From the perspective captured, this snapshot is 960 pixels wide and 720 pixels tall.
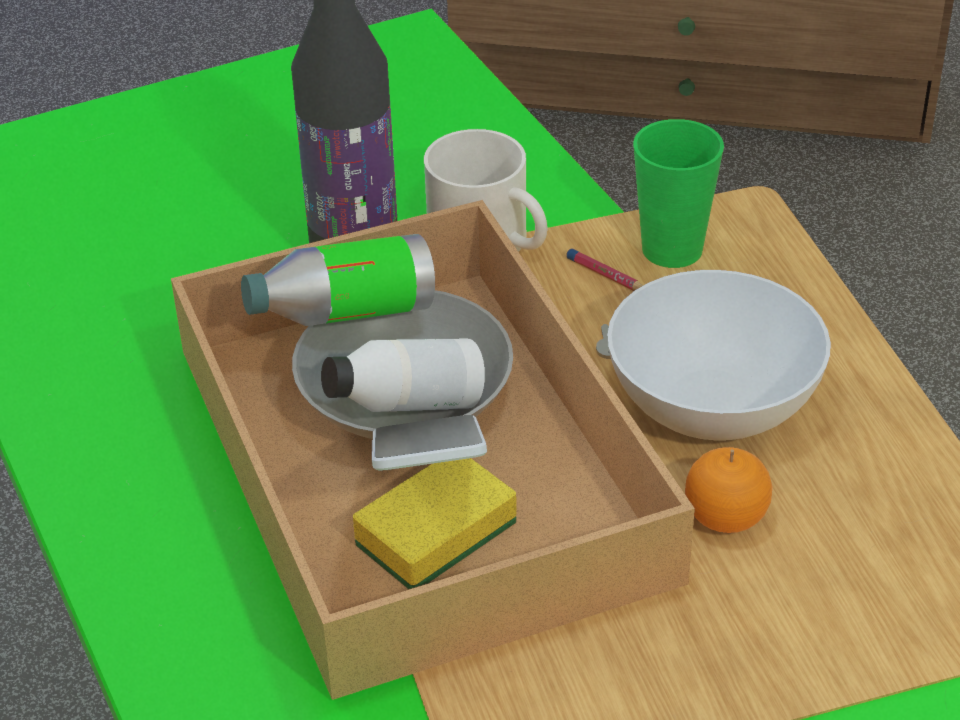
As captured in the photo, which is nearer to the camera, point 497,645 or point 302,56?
point 497,645

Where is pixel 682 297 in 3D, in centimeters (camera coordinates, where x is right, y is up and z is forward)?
(15.9, 4.9, 144.2)

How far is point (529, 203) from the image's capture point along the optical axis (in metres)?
1.502

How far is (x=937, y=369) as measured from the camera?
2655 millimetres

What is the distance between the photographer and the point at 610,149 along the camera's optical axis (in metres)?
3.092

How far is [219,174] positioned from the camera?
166.4 cm

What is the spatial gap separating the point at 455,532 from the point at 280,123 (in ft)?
1.941

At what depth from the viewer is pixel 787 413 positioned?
4.382ft

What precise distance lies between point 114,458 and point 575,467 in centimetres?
34.7

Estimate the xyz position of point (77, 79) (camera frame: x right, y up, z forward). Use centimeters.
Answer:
(-72.0, 50.2, 329.3)

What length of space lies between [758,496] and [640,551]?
0.340ft

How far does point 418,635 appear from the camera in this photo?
119.9 centimetres

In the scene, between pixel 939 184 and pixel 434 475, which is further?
pixel 939 184

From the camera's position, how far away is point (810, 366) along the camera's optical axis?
1.391 metres

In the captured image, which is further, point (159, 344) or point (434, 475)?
point (159, 344)

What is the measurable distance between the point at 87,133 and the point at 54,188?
8.9cm

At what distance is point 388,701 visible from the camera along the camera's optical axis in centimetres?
120.7
